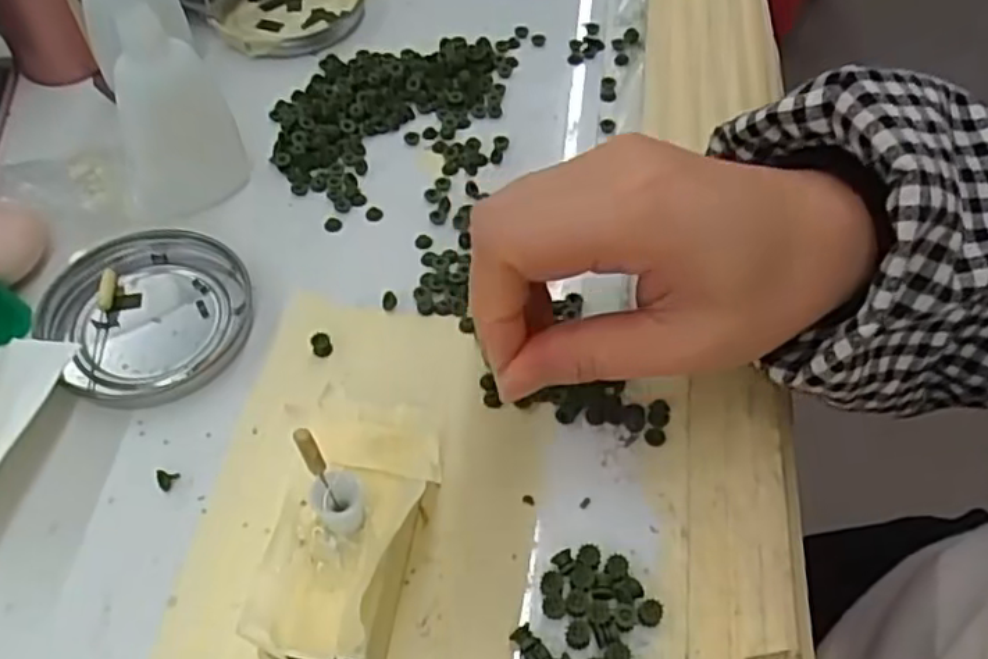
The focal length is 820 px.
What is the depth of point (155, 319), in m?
0.307
